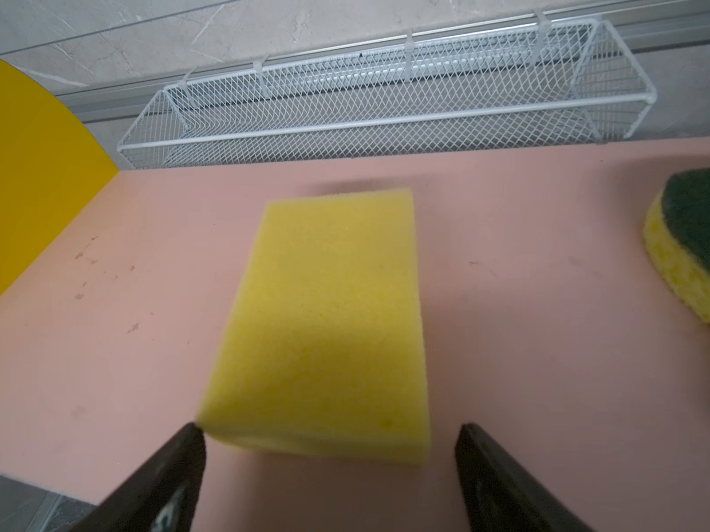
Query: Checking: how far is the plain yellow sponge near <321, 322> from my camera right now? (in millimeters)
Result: Approximately 99 mm
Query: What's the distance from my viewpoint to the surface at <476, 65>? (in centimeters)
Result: Approximately 27.5 cm
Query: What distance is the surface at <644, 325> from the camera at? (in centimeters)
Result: Approximately 11.7 cm
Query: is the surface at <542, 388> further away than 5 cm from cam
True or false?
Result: True
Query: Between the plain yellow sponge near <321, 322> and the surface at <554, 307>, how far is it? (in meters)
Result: Approximately 0.095 m
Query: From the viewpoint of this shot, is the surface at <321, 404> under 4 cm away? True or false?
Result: False
